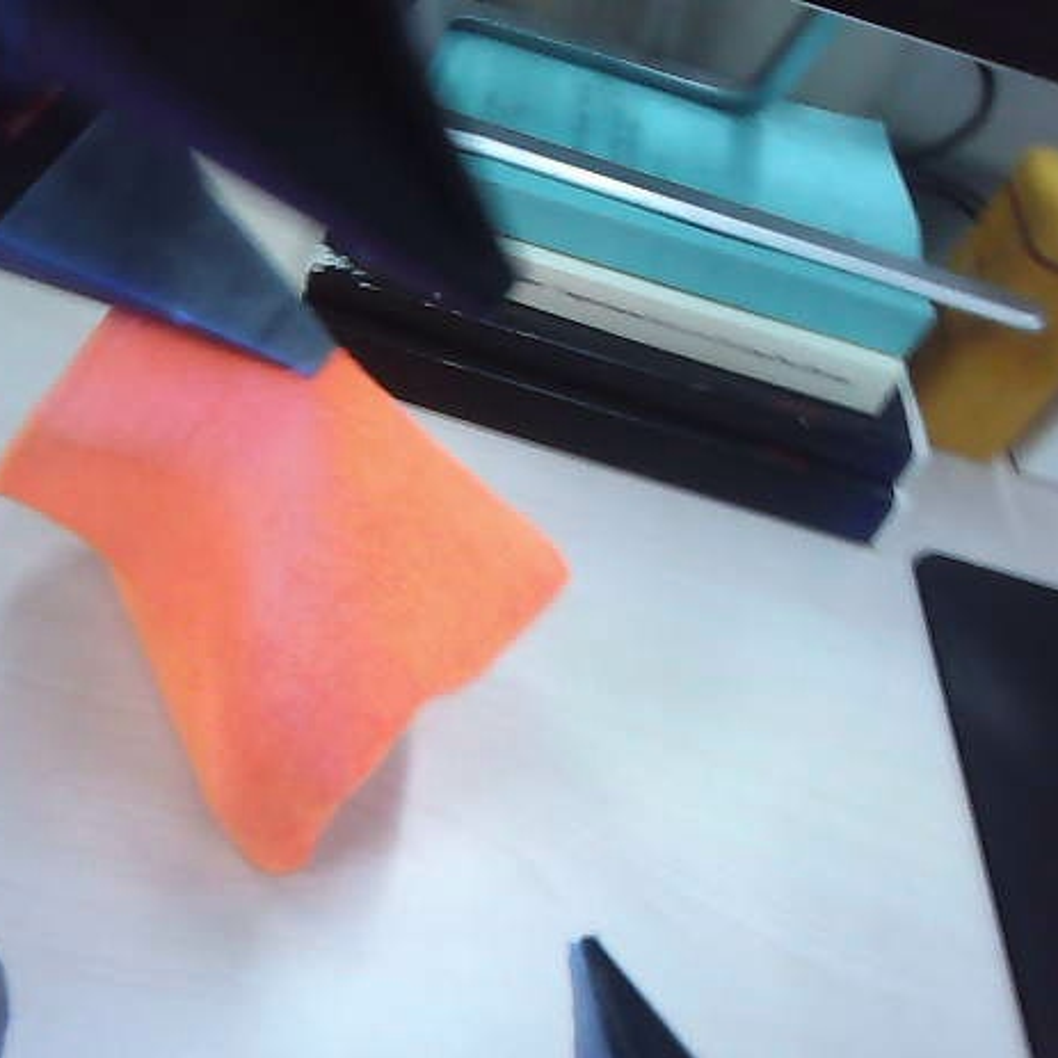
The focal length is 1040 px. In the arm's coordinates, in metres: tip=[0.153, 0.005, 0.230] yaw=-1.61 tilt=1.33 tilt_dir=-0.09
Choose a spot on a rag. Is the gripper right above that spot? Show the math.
Rag: pixel (291, 574)
Going straight down, the gripper lands: below the image
Gap right in the image ≈ 0.004 m
Gap up in the image ≈ 0.139 m
Image right, in the arm's axes = (cos(yaw), sin(yaw)) = (cos(-1.61), sin(-1.61)) = (-0.039, -0.999)
Image up, in the arm's axes = (-sin(yaw), cos(yaw)) = (0.999, -0.039)
Move = gap right × image right + gap up × image up = 0.004 × (-0.039, -0.999) + 0.139 × (0.999, -0.039) = (0.139, -0.009) m
Goal = tip + move = (0.153, 0.005) + (0.139, -0.009) = (0.292, -0.004) m
Length of the move = √(0.139² + (-0.009)²) = 0.139 m
Lined up (within 0.02 m)? 0.139 ≥ 0.02, so no
